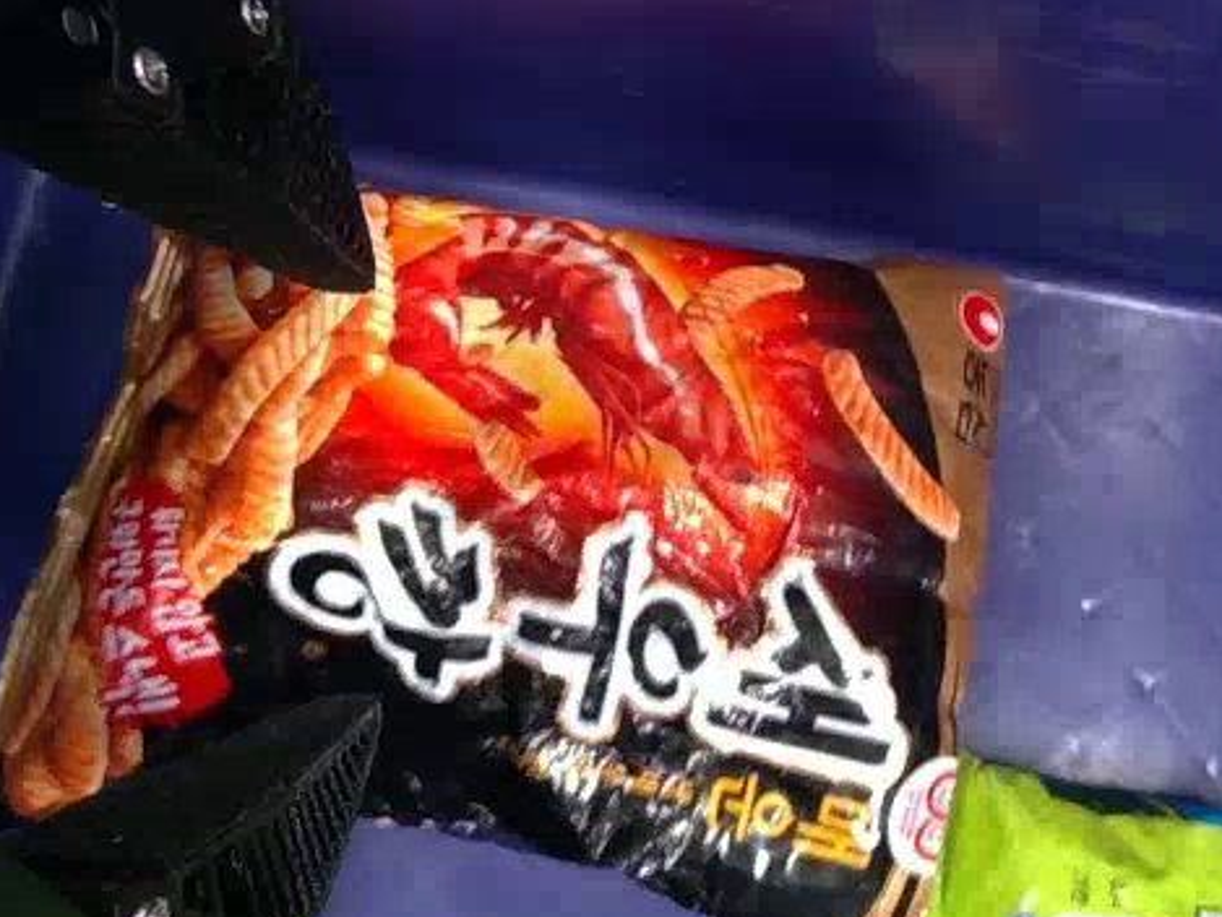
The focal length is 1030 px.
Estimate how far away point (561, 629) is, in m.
0.212
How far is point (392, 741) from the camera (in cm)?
21.2
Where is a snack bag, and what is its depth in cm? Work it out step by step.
Location: (624, 506)
Endpoints: (88, 466), (966, 631)
Size in pixels = √((966 − 88)² + (631 − 466)²) = 893 px
Real size ≈ 19.3 cm
Distance from the camera = focal length × real size / size in pixels = 1030 × 19.3 / 893 = 22.3 cm
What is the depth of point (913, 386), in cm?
24.3
